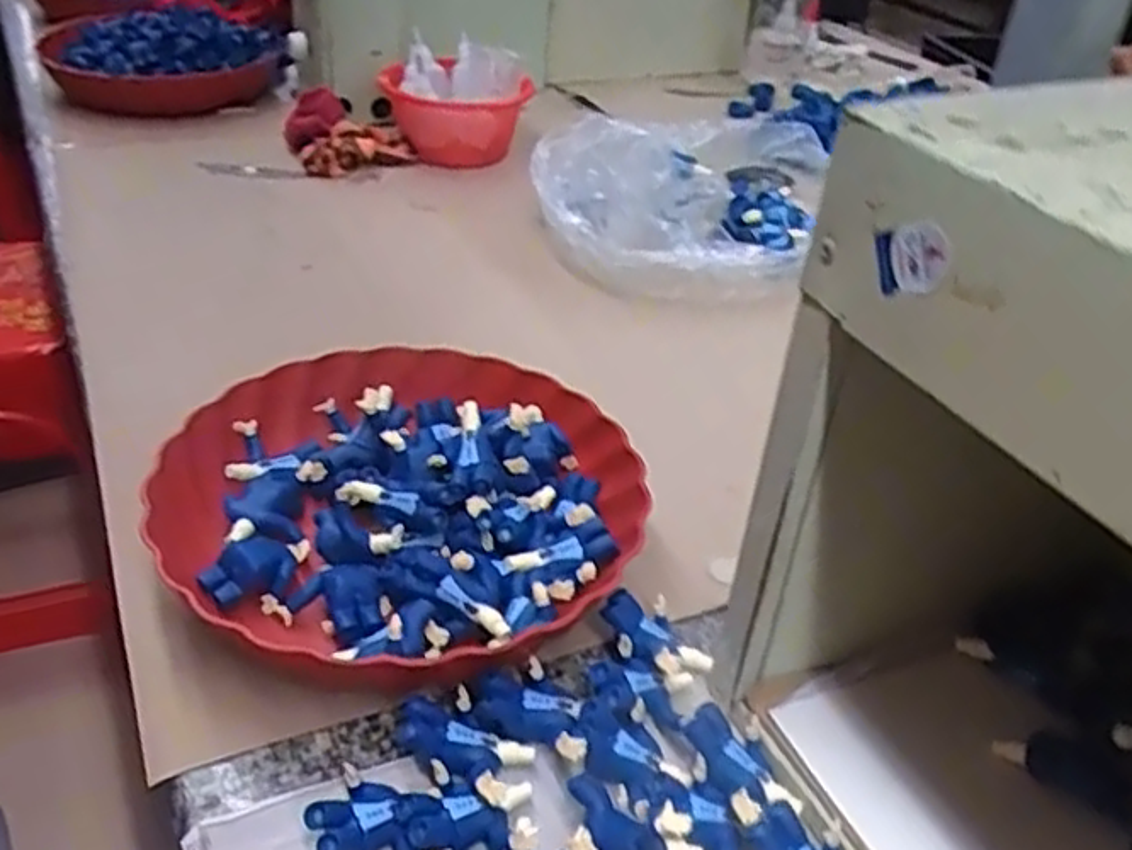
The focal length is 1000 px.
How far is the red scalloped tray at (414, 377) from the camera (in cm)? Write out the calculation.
Edge pixels: (142, 518), (648, 515)
Physical size ≈ 26.4 cm
Size in pixels = √((648 − 142)² + (518 − 515)²) = 506 px
Distance from the camera = focal length × physical size ÷ size in pixels = 1000 × 26.4 ÷ 506 = 52.2 cm
